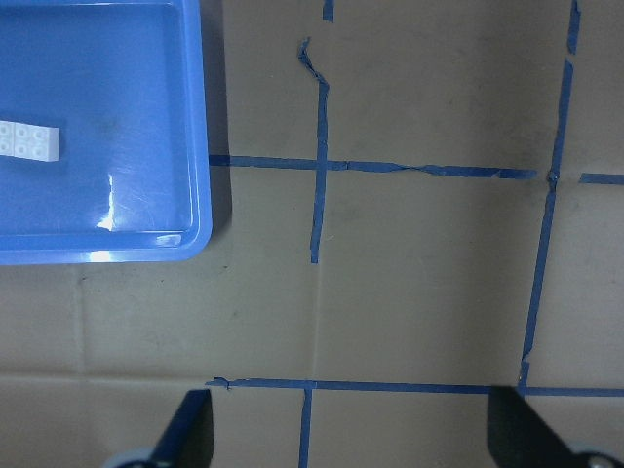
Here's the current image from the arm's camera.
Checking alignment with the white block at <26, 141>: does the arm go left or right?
Left
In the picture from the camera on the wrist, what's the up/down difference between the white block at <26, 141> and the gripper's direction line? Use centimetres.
Up by 11.4 centimetres
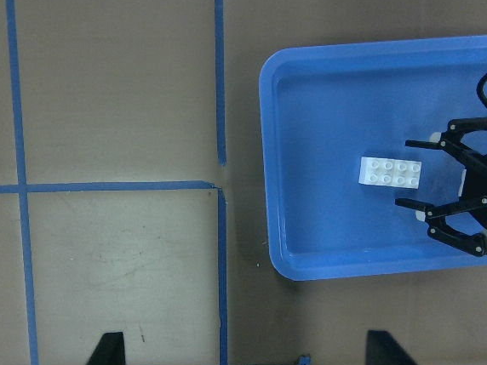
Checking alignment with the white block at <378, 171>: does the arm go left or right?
Right
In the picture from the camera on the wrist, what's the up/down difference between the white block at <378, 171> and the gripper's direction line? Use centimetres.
Up by 4.9 centimetres
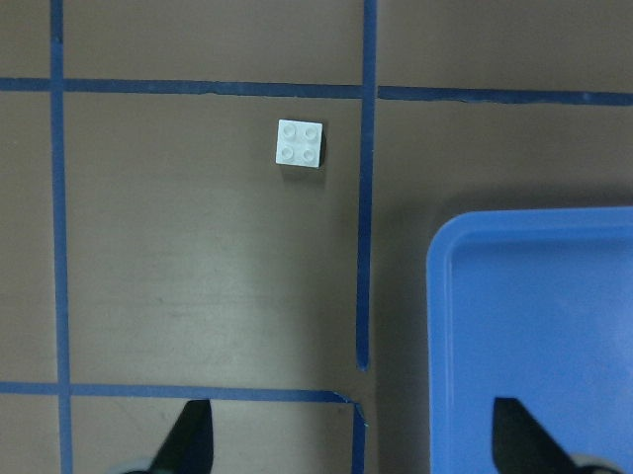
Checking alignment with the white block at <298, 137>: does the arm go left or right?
Left
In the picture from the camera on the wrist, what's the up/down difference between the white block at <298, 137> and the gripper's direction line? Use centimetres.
Up by 11.1 centimetres
